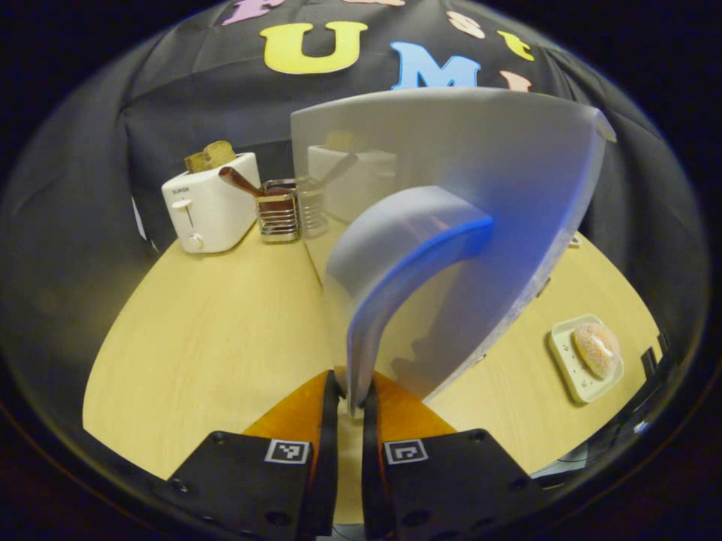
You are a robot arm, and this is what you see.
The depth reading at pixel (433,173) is 0.077 meters.
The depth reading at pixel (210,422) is 0.157 meters.
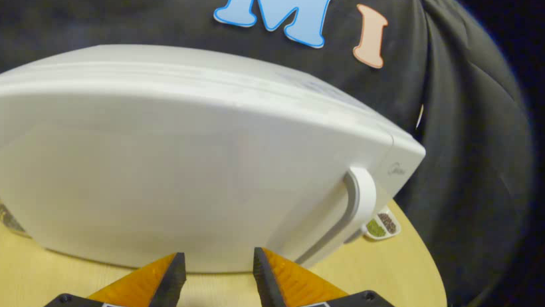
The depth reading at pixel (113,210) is 0.124 meters.
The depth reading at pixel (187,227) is 0.156 meters.
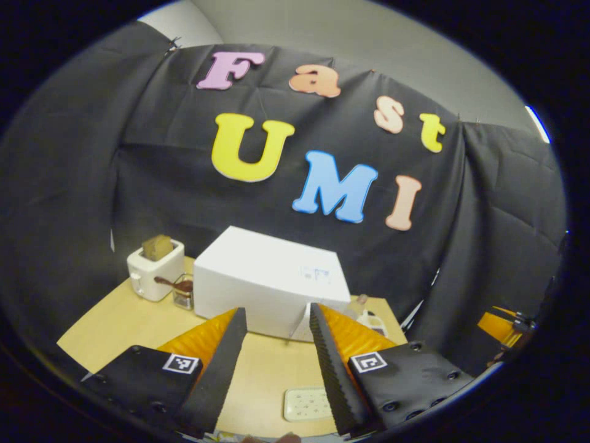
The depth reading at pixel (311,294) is 0.474 meters.
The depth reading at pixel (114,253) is 0.709 meters.
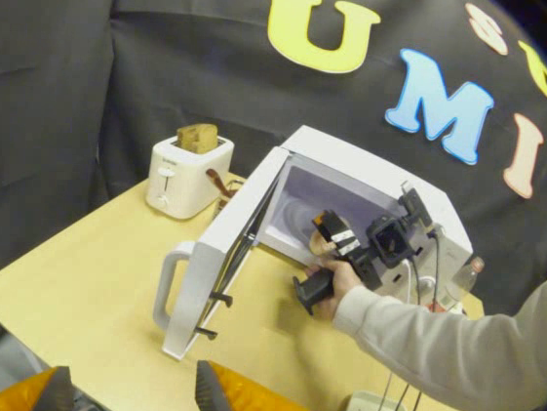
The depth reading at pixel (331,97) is 0.939 meters.
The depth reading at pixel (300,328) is 0.562 meters.
